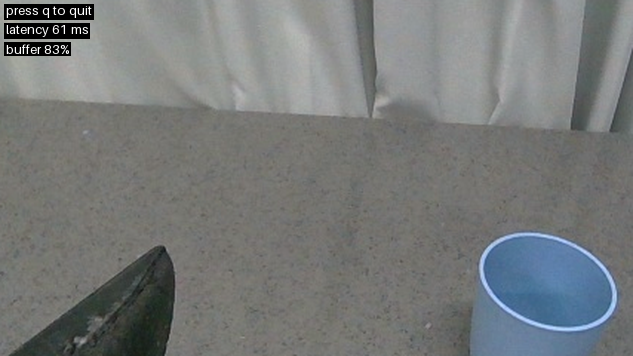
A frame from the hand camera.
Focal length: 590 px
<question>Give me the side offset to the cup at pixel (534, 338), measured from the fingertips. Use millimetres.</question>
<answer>right 82 millimeters</answer>
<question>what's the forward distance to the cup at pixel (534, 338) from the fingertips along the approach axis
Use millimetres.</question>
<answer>about 148 millimeters</answer>
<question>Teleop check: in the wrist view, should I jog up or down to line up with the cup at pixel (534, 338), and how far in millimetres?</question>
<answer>down 175 millimeters</answer>
